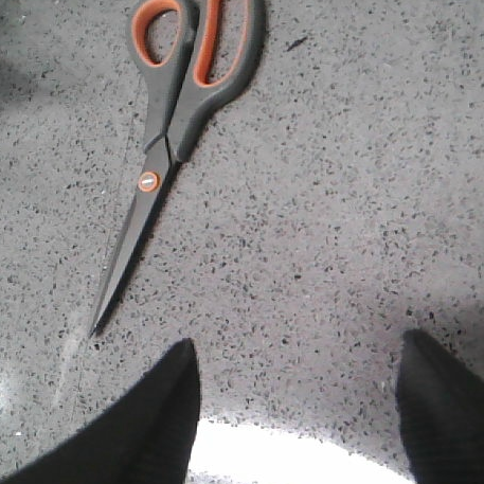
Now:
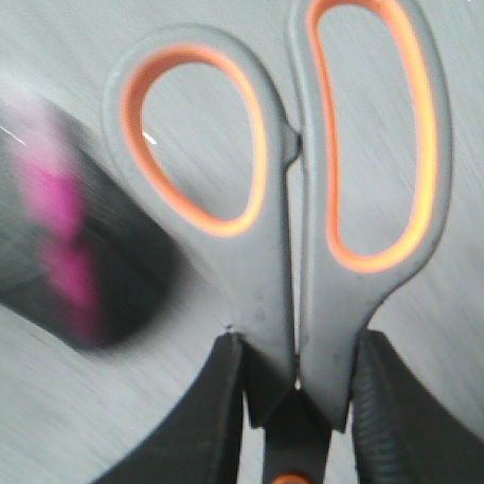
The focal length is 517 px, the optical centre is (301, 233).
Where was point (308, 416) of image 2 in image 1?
moved
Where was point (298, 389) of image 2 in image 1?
moved
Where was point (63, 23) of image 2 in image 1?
out of view
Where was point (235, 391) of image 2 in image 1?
on the gripper
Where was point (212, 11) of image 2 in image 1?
out of view
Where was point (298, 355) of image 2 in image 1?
moved
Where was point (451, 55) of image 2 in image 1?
out of view
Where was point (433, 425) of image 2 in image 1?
on the gripper
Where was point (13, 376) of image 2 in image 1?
out of view
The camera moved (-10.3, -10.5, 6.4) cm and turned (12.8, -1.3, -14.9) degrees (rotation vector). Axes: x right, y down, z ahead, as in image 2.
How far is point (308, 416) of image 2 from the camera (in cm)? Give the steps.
Match in image 1: it moved, so can't triangulate
Estimated depth ≈ 11.1 cm
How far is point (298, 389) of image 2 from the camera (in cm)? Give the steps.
Match in image 1: it moved, so can't triangulate
Estimated depth ≈ 10.9 cm
